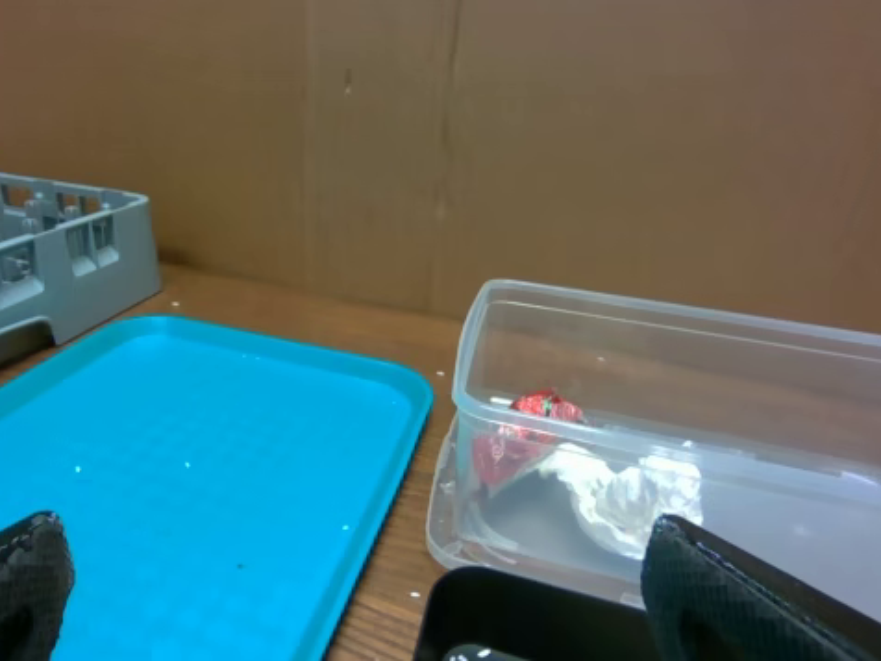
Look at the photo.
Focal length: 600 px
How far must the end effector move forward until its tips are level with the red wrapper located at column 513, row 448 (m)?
0.177 m
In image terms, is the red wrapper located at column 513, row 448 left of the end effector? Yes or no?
no
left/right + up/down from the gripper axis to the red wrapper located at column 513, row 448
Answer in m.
right 0.079 m, down 0.110 m
